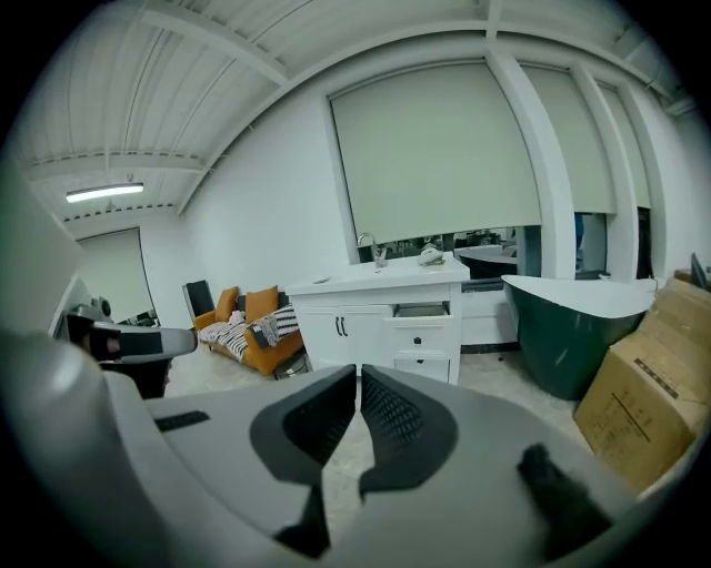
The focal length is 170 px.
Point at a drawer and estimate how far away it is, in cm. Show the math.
Pixel: (411, 334)
Endpoints: (388, 337), (454, 334)
Apparent size = √((454 - 388)² + (337 - 334)²) = 66 px
Physical size ≈ 28.7 cm
Distance = focal length · physical size / apparent size = 170 · 28.7 / 66 = 73.9 cm
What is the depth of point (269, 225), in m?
1.67
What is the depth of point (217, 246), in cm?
226.3
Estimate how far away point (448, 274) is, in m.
0.66
